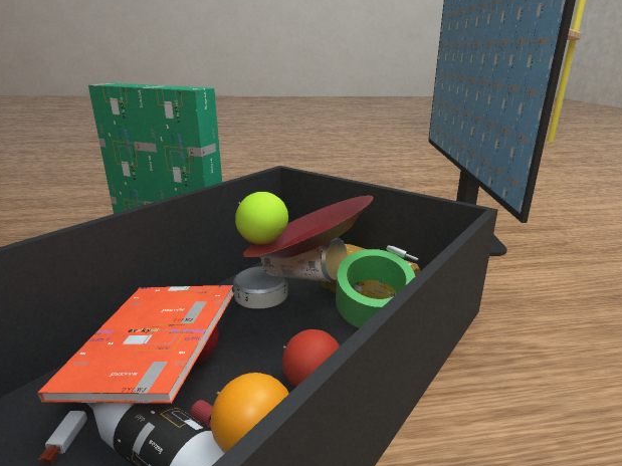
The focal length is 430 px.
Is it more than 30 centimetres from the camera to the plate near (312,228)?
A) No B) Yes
B) Yes
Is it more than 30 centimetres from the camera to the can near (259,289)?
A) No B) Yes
B) Yes
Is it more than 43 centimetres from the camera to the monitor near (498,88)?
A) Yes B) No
A) Yes
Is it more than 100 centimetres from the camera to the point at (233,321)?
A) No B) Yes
A) No
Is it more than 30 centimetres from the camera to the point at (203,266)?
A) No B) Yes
B) Yes
